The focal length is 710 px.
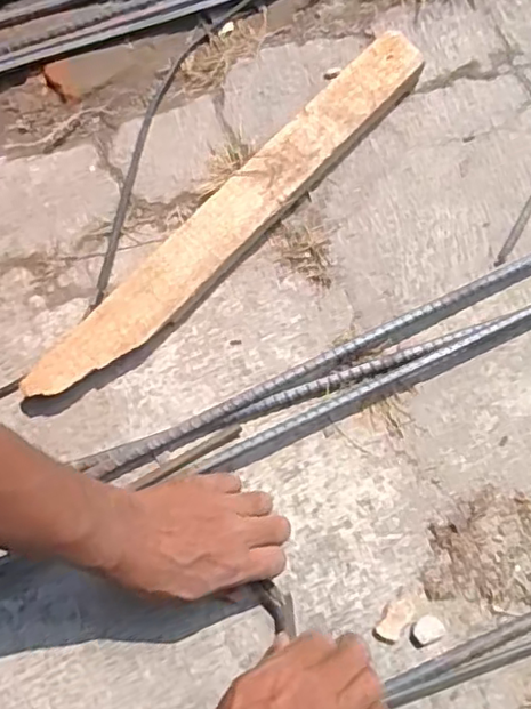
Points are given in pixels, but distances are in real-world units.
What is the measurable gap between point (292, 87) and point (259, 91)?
36 millimetres

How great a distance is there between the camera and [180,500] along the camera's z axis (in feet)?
1.718

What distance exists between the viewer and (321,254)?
0.680 metres

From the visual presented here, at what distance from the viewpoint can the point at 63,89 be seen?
2.388 ft

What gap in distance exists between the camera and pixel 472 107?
734mm

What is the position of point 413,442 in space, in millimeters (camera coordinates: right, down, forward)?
(131, 77, 625)

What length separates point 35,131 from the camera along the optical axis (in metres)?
0.722

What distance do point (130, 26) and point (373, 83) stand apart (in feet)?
0.887

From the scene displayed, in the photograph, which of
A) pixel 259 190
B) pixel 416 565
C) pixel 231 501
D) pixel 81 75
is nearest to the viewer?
pixel 231 501

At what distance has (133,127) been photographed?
2.355ft

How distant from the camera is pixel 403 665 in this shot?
568mm

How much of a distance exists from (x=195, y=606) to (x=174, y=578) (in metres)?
0.092

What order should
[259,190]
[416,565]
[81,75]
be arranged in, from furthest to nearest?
[81,75] > [259,190] > [416,565]

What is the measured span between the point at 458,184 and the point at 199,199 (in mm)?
261

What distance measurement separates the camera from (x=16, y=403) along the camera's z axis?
2.054 feet

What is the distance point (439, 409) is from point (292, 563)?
0.613 ft

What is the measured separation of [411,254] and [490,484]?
8.90 inches

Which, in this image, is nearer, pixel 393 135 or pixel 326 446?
pixel 326 446

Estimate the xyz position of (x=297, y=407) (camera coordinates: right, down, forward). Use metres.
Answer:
(0.028, 0.046, 0.631)

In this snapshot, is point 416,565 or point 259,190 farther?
point 259,190

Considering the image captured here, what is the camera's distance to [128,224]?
0.683 metres

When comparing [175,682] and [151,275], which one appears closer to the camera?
[175,682]

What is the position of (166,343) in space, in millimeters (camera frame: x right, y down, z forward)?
(-91, -11, 647)
